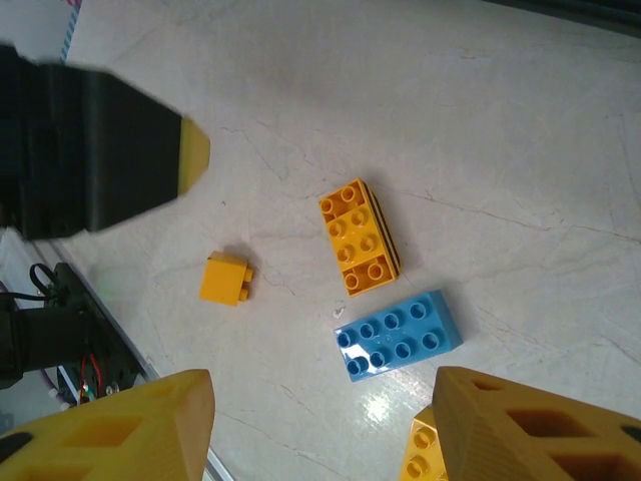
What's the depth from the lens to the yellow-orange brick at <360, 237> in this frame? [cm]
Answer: 22.7 centimetres
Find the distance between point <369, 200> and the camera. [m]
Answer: 0.228 metres
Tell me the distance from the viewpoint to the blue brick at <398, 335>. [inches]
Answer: 8.3 inches
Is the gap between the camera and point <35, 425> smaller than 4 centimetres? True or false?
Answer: false
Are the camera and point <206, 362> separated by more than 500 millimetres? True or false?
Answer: false
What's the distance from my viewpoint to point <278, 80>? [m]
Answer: 0.295 metres
